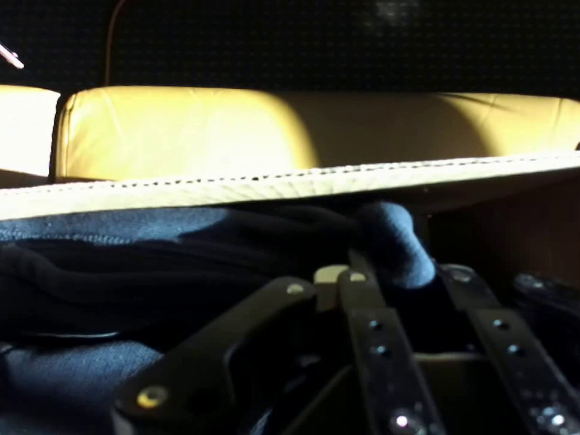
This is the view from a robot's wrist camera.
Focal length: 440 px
Guess how far the point at (410, 403) is from the lens. I need it in inches.
Answer:
2.9 inches
Work out how far the point at (327, 167) is from the camera's viewpoint. I need it in inches.
Answer:
16.8 inches
Work out which of the point at (217, 140) and the point at (211, 413) is closer to the camera.
Answer:
the point at (211, 413)
